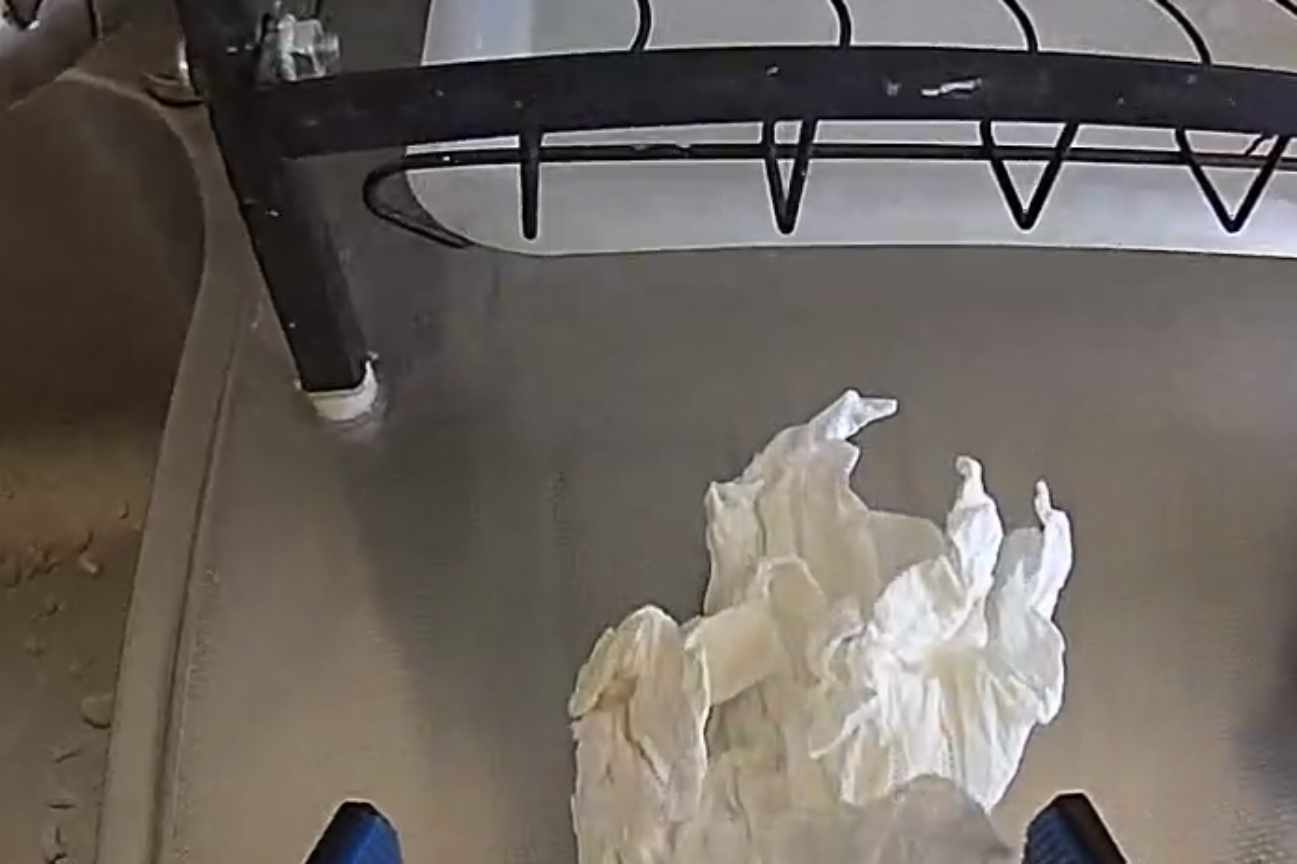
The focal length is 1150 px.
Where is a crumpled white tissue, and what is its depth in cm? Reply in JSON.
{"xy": [825, 698], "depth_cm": 13.6}
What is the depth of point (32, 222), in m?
0.31
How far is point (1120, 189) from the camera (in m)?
0.18
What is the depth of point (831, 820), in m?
0.13
